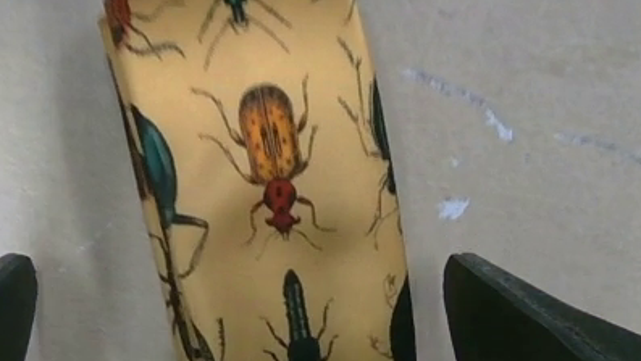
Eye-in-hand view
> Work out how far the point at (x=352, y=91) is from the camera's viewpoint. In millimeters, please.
117 millimeters
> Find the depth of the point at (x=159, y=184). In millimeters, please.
112 millimeters
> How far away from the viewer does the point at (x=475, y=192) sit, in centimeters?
16.9 centimeters
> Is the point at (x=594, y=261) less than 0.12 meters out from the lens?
no
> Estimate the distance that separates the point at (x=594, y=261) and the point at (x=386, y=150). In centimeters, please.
8.3 centimeters
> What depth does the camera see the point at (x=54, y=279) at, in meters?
0.153 meters
